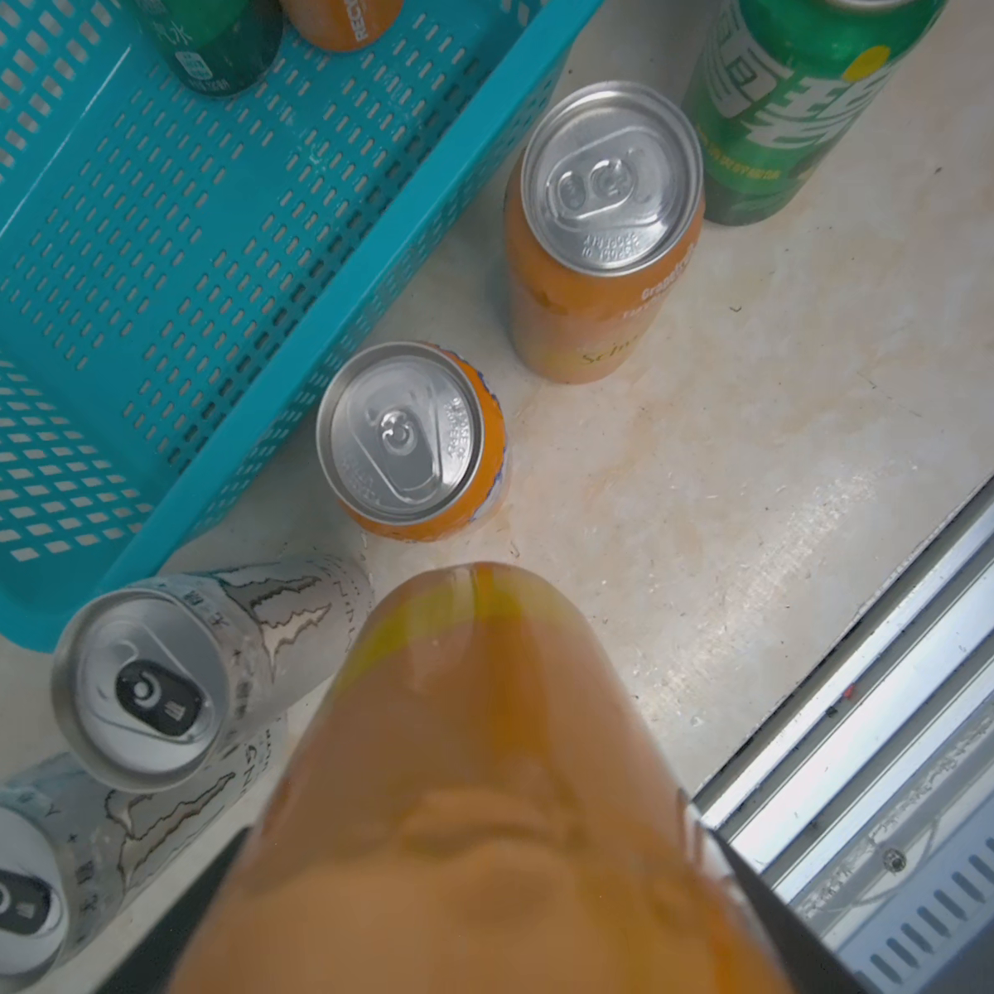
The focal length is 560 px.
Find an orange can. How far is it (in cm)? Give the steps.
Location: (603, 195)
Edge pixels: (505, 232), (699, 232)
Apparent span = 699 - 505 = 194 px
Actual span: about 5.8 cm
Depth = focal length * actual span / apparent span = 560 * 5.8 / 194 = 16.7 cm
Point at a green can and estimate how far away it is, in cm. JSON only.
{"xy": [797, 60], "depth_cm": 17.3}
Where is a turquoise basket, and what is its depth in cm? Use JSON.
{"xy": [40, 274], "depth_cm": 30.2}
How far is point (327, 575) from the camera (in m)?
0.24
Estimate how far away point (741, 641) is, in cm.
27.4
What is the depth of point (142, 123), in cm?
29.3
